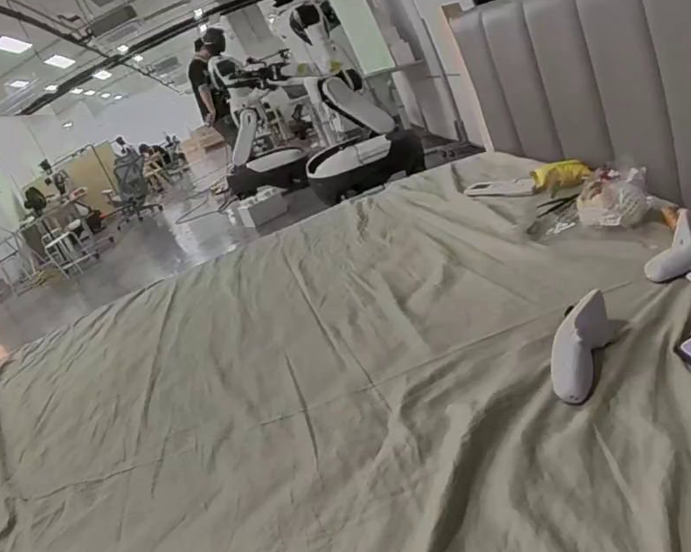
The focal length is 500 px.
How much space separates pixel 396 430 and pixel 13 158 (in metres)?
8.49

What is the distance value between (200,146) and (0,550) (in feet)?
23.57

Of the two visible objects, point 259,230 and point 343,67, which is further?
point 259,230

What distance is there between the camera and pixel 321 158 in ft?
10.79

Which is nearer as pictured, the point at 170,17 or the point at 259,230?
the point at 259,230

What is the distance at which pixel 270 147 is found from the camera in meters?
4.39

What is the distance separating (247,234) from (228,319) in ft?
9.49

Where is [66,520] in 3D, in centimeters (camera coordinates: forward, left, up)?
(41.6, 28.8, -25.3)

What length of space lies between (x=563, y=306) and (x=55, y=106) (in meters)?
8.40

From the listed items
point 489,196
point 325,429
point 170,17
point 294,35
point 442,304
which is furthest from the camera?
point 170,17

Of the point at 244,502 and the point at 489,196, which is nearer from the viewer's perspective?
the point at 244,502

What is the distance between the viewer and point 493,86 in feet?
3.72

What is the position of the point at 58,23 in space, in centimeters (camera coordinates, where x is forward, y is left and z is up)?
(676.6, 411.1, 451.6)

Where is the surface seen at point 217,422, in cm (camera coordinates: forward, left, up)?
(52.2, 14.0, -16.2)

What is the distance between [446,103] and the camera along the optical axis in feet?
12.38

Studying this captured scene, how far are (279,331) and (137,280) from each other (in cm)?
334.1

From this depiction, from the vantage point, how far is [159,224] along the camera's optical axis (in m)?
5.58

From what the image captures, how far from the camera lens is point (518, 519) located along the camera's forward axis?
12.43 inches

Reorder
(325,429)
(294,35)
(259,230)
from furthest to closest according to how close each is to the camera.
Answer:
(259,230) → (294,35) → (325,429)

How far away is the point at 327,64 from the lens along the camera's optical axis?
284.4 cm

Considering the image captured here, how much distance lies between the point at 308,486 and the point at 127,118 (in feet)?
26.06

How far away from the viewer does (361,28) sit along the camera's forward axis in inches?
152.60

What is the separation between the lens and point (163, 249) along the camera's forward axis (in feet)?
14.17
